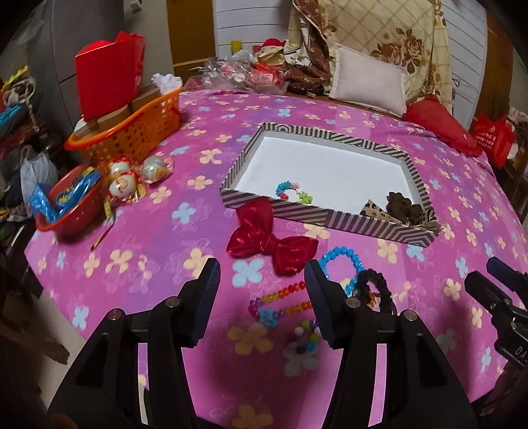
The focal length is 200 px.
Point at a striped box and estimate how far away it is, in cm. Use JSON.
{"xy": [329, 218], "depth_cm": 25.1}
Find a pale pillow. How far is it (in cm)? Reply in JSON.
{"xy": [369, 82], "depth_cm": 72.0}
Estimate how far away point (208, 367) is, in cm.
15.5
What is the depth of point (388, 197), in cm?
30.5
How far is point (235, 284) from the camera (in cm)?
21.8
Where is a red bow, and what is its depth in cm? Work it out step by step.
Location: (253, 237)
Edges: (238, 217), (300, 270)
Apparent size = √((300 − 238)² + (270 − 217)²) = 82 px
True size ≈ 9.9 cm
Distance = focal length × true size ÷ apparent size = 200 × 9.9 ÷ 82 = 24.1 cm
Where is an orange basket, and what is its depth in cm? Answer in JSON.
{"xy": [149, 125], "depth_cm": 38.9}
